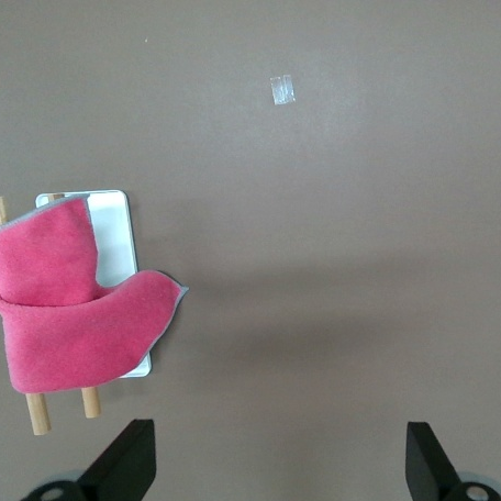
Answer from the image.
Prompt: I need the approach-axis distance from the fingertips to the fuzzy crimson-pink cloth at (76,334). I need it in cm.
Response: 26.3

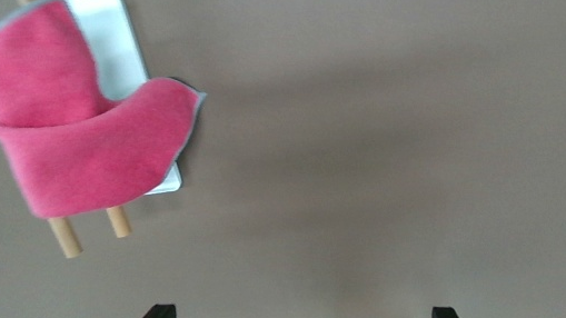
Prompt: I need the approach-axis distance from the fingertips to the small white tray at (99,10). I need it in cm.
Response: 31.5

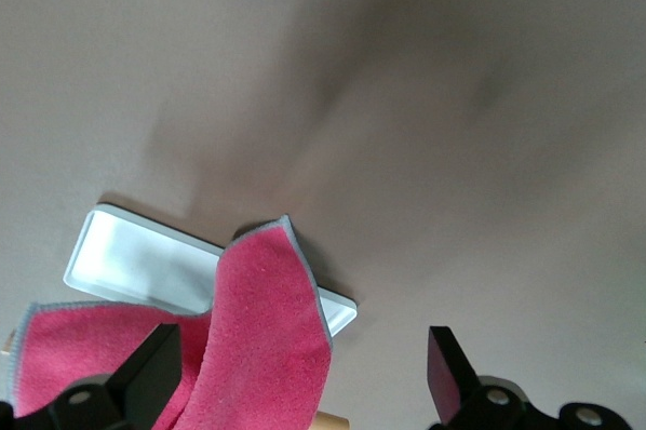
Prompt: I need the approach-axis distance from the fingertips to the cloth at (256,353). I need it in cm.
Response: 12.0

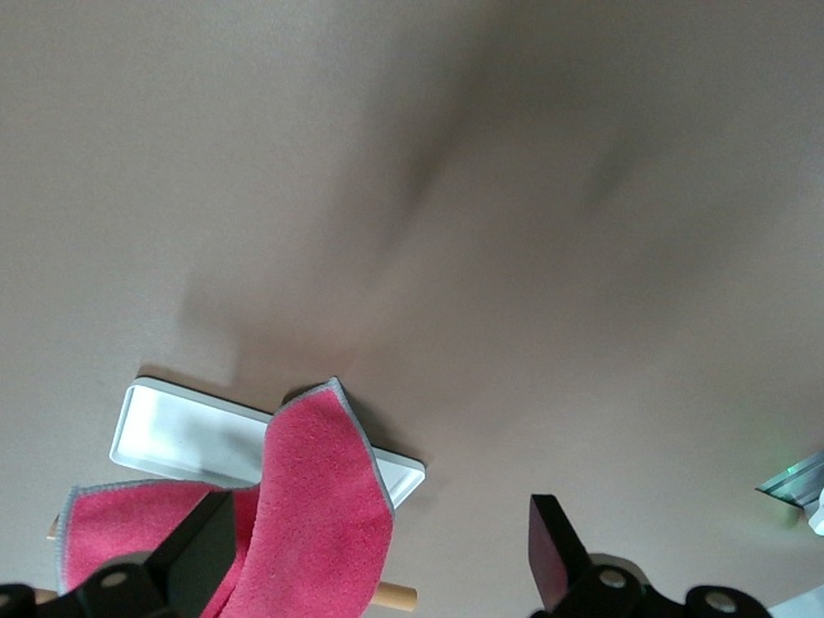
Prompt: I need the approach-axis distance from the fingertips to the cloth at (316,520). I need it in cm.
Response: 16.2

